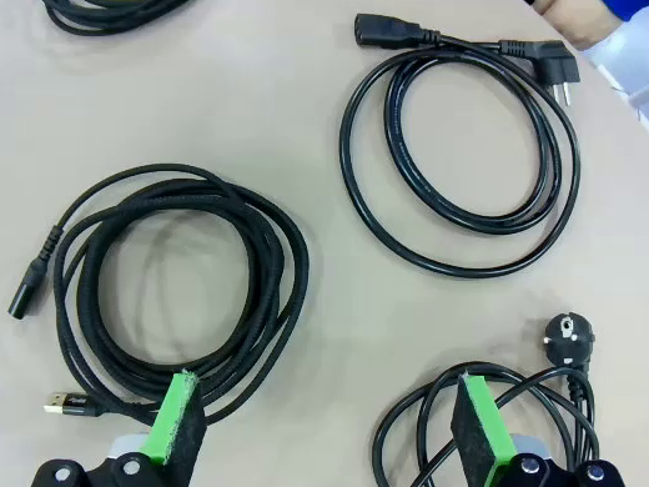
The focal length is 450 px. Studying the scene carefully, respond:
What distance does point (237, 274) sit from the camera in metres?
0.25

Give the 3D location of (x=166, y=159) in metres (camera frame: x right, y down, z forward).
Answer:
(-0.093, -0.050, 0.253)

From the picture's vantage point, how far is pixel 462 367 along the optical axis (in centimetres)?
25.8

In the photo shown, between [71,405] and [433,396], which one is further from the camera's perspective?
[433,396]

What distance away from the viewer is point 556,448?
27.1cm

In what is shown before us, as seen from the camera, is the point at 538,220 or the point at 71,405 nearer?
the point at 71,405

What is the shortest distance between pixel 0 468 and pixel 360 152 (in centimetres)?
30.2

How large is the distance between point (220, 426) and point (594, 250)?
290 mm

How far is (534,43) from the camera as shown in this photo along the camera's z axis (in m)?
0.29

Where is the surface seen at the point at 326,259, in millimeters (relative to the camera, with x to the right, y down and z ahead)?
(1, 9, 261)

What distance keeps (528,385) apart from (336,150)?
18.5cm

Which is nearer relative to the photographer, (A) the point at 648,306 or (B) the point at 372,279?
(B) the point at 372,279

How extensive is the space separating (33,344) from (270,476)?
0.16 metres

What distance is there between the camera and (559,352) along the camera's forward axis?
0.26 m

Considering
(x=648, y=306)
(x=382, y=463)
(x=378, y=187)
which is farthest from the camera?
(x=648, y=306)

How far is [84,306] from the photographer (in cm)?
21.8

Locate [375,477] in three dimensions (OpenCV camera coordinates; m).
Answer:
(0.031, 0.140, 0.245)

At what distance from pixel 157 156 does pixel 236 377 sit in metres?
0.14

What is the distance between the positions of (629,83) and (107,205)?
2073 millimetres

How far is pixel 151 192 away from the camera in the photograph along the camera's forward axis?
9.23 inches

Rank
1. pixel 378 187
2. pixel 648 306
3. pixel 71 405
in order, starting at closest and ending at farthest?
pixel 71 405, pixel 378 187, pixel 648 306

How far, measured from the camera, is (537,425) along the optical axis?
271 millimetres

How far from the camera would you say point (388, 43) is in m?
0.29
